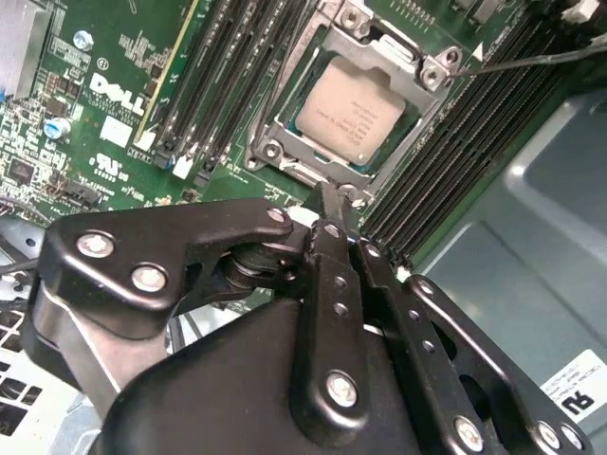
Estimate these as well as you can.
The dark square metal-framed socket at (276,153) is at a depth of 19.2 cm.
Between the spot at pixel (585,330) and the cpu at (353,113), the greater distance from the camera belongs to the cpu at (353,113).
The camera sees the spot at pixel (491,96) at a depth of 18.8 cm.
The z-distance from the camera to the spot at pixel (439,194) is 21.2 cm.
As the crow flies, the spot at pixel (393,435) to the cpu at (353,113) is 14.9 cm.
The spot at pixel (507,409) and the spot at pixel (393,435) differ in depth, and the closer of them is the spot at pixel (393,435).
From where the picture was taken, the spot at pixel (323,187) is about 16.2 cm away.
